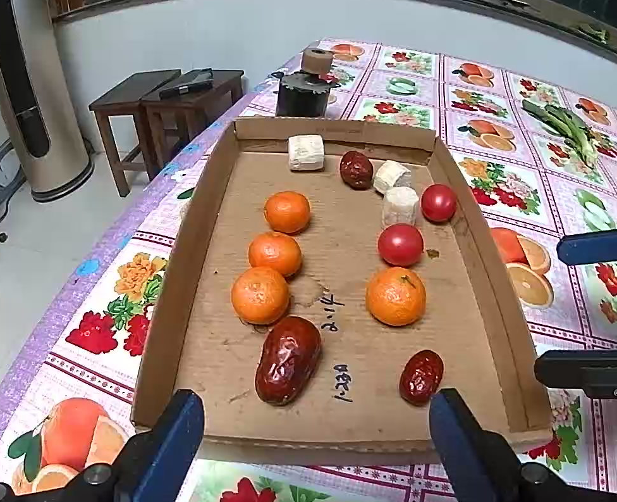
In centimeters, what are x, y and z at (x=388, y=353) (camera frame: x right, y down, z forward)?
(4.7, 6.0, 22.0)

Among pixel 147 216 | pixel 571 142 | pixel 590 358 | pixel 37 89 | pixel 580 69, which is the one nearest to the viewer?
pixel 590 358

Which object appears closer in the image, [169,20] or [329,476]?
[329,476]

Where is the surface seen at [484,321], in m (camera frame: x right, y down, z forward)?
(0.118, 0.045, 0.239)

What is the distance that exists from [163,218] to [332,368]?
0.189 m

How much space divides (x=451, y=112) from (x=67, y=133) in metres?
1.822

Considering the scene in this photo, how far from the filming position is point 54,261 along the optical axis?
4.443ft

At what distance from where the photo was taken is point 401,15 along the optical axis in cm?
119.7

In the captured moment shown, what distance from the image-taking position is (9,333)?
1095 mm

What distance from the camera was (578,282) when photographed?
27.3 cm

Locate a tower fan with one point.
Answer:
[13,43]

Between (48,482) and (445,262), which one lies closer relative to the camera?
(48,482)

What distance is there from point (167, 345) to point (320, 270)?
11.5 cm

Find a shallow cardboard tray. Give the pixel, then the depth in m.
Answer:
[487,258], 0.252 m

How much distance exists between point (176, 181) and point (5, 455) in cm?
27.4

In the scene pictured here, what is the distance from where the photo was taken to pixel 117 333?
227 millimetres

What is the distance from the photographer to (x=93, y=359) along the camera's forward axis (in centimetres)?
21.1

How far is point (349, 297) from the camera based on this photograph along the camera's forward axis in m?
0.250

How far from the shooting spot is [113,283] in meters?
0.257
